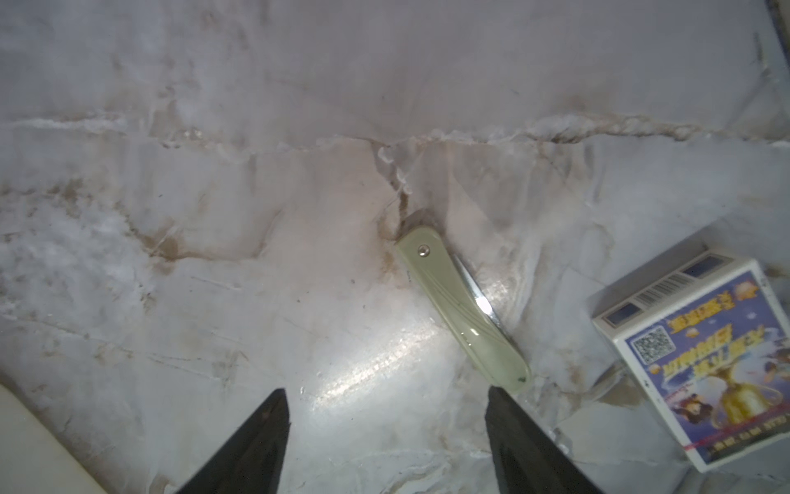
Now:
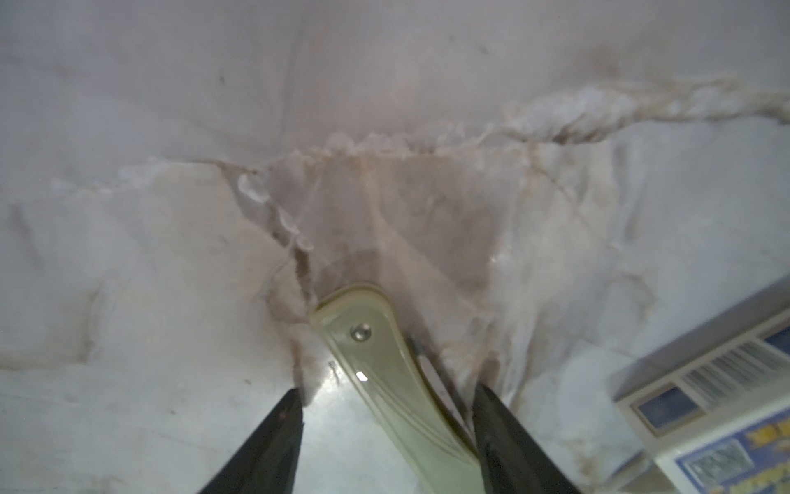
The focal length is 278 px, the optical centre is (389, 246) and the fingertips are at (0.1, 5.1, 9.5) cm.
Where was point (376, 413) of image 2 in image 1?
[436, 305]
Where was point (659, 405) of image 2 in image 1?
[618, 313]
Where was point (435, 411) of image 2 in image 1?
[475, 305]
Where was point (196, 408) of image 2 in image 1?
[314, 299]
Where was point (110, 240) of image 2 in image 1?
[298, 179]
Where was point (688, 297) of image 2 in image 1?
[635, 243]
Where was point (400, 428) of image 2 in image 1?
[453, 315]
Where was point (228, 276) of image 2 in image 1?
[359, 206]
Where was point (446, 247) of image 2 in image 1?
[488, 198]
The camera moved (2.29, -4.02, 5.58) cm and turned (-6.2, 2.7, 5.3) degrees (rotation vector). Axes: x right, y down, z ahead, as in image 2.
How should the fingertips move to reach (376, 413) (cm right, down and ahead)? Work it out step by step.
In image 1: (436, 305)
Lens distortion: small
Without the rotation = (436, 305) rotated by (6.2, -2.7, -5.3) degrees = (426, 270)
Shift in y = 270 − 413 = -143 px
Pixels from centre = 270 − 246 = 24 px
Depth = (focal length × move down − pixels from centre × move ahead) ÷ shift = (278 × (-4.02) − 24 × 5.58) ÷ (-143) = (-1117.56 − 133.92) ÷ (-143) = -1251.48 ÷ (-143) = 8.8 cm
Right of the camera ≈ -0.4 cm
Down from the camera ≈ 4.9 cm
From the fingertips = (right, down, depth) − fingertips = (-0.4, 4.9, 8.8) − (0.1, 5.1, 9.5) = (-0.5, -0.2, -0.7) cm
Would the fingertips close on that exact spot? yes
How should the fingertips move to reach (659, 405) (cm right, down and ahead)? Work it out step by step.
In image 1: (618, 313)
Lens distortion: small
Without the rotation = (618, 313) rotated by (6.2, -2.7, -5.3) degrees = (597, 260)
Shift in y = 260 − 405 = -145 px
Pixels from centre = 260 − 246 = 14 px
Depth = (focal length × move down − pixels from centre × move ahead) ÷ shift = (278 × (-4.02) − 14 × 5.58) ÷ (-145) = (-1117.56 − 78.12) ÷ (-145) = -1195.68 ÷ (-145) = 8.2 cm
Right of the camera ≈ 8.0 cm
Down from the camera ≈ 4.4 cm
From the fingertips = (right, down, depth) − fingertips = (8.0, 4.4, 8.2) − (0.1, 5.1, 9.5) = (7.9, -0.7, -1.3) cm
Would the fingertips close on that exact spot? no
